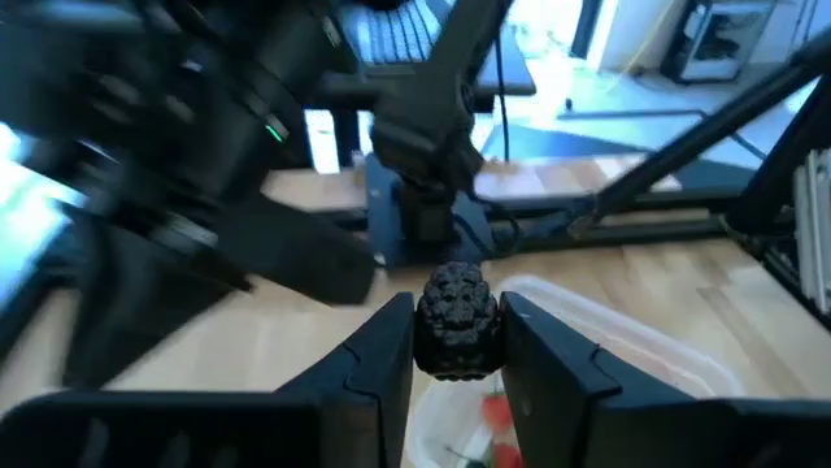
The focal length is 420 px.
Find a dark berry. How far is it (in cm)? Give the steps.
Location: (456, 320)
Opposite edges: (459, 261), (459, 380)
Size in the image = 380 - 261 = 119 px
Real size ≈ 2.9 cm
Depth = focal length * real size / size in the image = 420 * 2.9 / 119 = 10.2 cm
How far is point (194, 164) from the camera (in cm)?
15.6
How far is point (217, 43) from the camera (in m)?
0.16
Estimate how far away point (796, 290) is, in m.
0.40
